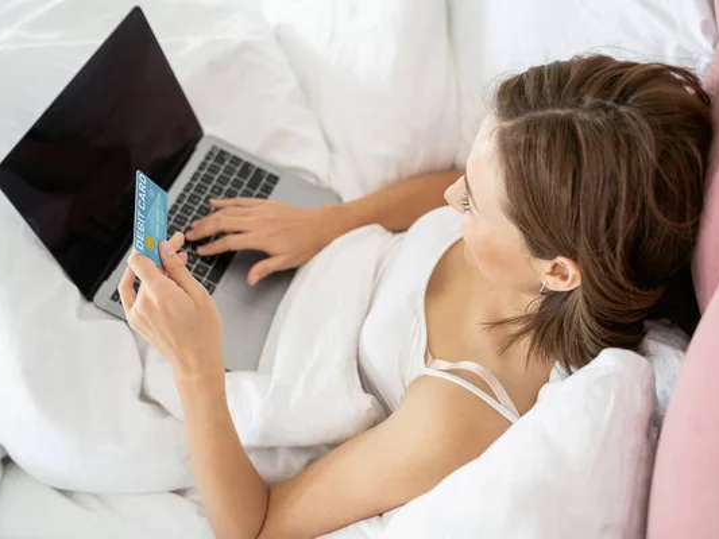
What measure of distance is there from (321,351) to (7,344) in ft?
1.34

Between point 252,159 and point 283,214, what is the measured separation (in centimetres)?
16

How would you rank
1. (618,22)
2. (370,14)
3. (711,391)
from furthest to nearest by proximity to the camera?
(370,14)
(618,22)
(711,391)

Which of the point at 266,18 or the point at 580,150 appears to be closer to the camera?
the point at 580,150

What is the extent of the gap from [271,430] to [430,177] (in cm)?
52

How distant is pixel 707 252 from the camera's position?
0.67m

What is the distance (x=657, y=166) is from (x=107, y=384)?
29.0 inches

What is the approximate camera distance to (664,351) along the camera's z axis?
0.78 meters

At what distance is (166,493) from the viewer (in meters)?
0.99

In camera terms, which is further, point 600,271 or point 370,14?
point 370,14

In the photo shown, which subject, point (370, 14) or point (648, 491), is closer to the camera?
point (648, 491)

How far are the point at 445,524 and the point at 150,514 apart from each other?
0.48 meters

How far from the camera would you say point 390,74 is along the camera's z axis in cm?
117

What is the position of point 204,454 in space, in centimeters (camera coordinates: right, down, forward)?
(-19, 23, 88)

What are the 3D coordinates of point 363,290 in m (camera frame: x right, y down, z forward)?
(0.01, 0.03, 1.04)

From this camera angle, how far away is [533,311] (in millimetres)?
854

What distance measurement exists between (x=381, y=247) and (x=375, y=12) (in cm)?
41

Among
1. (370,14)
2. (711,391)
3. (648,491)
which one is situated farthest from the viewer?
(370,14)

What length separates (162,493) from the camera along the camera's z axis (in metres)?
0.99

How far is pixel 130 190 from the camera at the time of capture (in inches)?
42.0

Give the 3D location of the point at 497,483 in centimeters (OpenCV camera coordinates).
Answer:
(13, 20, 66)

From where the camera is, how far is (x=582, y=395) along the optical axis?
678 mm

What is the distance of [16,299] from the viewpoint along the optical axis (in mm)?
943
